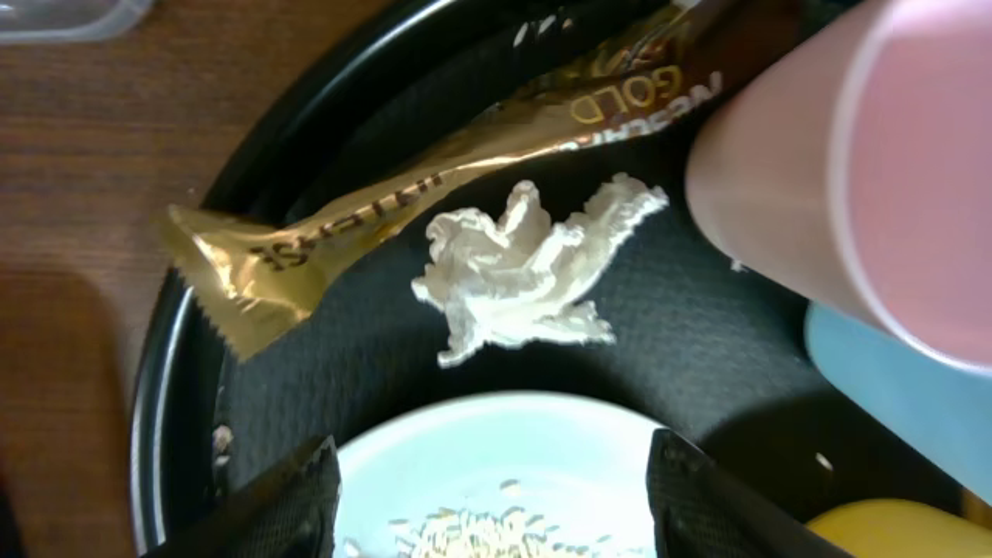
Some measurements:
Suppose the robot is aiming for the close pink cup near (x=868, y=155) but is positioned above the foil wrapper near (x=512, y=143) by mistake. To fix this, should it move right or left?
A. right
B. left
A.
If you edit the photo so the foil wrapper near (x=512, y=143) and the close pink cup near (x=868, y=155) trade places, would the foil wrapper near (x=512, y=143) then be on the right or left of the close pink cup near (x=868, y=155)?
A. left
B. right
B.
